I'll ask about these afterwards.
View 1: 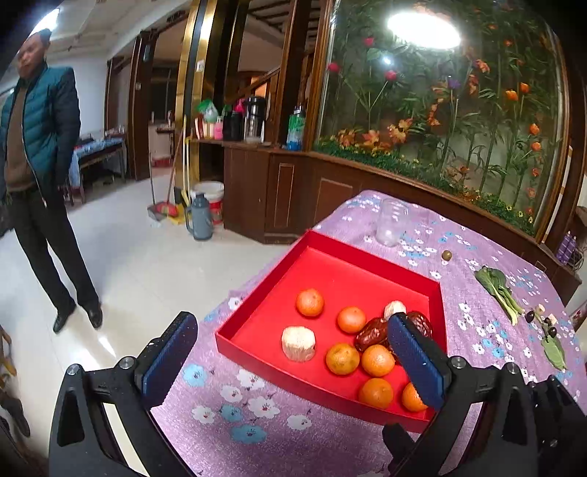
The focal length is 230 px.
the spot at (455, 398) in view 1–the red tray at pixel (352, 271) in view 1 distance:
0.31 m
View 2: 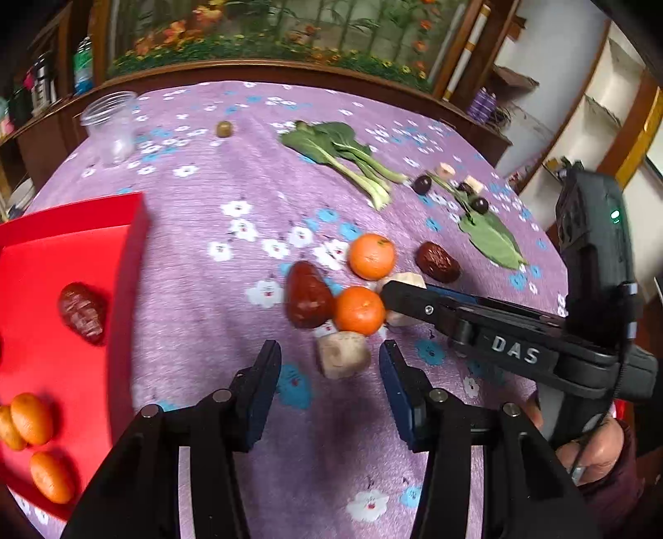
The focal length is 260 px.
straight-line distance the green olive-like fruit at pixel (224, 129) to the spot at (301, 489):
0.38 m
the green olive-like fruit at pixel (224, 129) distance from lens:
0.28 m
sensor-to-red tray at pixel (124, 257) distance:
0.13 m
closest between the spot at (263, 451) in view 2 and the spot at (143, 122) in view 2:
The spot at (263, 451) in view 2
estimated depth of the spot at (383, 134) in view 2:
0.40 m
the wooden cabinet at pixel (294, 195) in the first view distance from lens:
1.61 m
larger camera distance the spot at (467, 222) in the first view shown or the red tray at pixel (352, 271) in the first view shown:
The spot at (467, 222) in the first view shown
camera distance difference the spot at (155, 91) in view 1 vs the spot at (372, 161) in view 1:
1.84 m
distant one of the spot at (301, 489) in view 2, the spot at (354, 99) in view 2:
The spot at (354, 99) in view 2
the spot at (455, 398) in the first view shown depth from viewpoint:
0.04 m
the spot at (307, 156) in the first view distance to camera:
1.43 m
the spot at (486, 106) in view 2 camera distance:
1.01 m
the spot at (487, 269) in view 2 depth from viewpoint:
0.26 m
